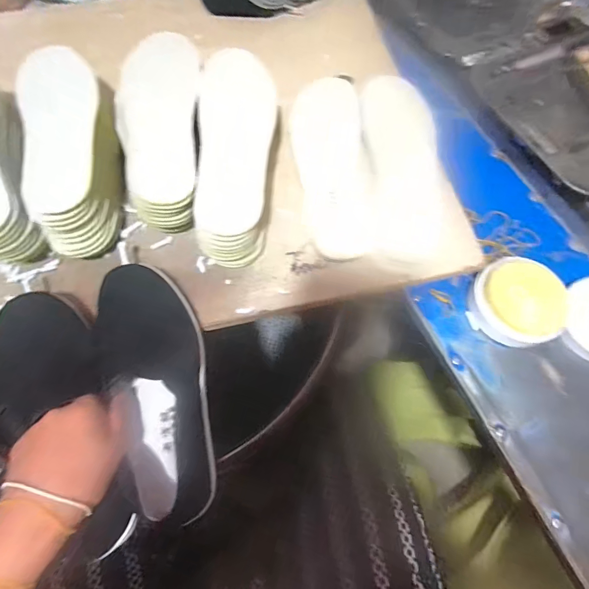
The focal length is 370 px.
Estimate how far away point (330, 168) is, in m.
0.43
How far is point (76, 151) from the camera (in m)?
0.39
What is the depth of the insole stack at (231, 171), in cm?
43.9
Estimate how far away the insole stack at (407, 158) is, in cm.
46.0
